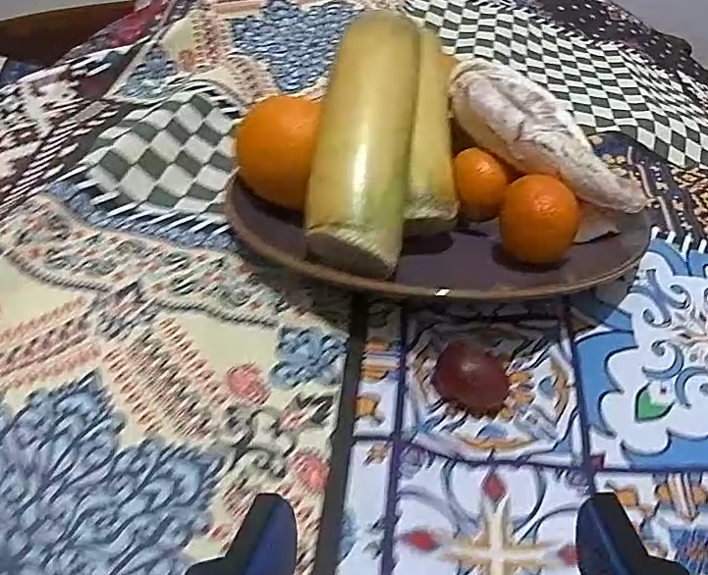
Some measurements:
Q: Quick one: depth of the pale peeled fruit @ [531, 131]?
A: around 23 centimetres
Q: what is distance of the spot at [707, 42] to the camera
A: around 143 centimetres
Q: Going by depth from the camera, is the spot at [479, 68] the nearer one relative to the patchwork cloth @ [44, 407]? Reply YES or NO.
A: NO
Q: Does the spot at [51, 215] lie beyond 11 centimetres of the camera? Reply YES or NO.
A: YES
Q: Give the depth of the spot at [82, 221] relative to the camera.
A: around 24 centimetres
Q: What's the z-distance of the spot at [341, 274] from the camera?
A: around 21 centimetres
